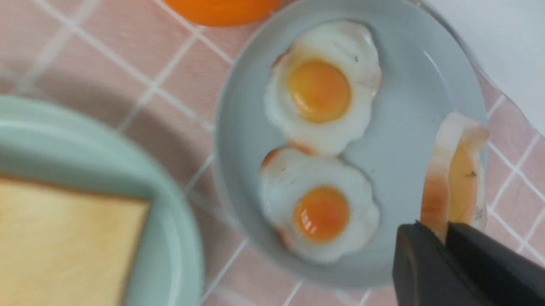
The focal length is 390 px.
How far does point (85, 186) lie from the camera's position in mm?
209

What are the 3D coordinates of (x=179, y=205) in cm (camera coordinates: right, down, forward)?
(-5.4, 2.8, 22.0)

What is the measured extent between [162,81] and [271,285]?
0.148 meters

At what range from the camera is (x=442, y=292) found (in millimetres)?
80

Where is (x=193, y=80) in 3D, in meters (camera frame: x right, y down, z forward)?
(-0.048, -0.045, 0.231)

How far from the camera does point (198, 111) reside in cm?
23.2

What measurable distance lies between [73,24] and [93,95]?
38 millimetres

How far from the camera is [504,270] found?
0.090 m

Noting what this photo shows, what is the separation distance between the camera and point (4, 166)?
0.198 m

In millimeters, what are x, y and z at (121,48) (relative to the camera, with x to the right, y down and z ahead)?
(-85, -60, 217)

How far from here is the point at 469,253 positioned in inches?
4.08

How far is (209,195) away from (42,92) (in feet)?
0.351

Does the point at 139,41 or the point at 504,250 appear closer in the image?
the point at 504,250

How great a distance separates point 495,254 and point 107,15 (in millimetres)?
213

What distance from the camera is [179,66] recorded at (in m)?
0.228

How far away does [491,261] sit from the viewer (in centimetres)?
9.5

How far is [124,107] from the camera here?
22.0 cm

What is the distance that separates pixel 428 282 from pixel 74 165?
0.187 metres

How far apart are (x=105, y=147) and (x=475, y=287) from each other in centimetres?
18.5

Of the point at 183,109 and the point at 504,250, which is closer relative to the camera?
the point at 504,250

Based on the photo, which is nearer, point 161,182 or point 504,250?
point 504,250
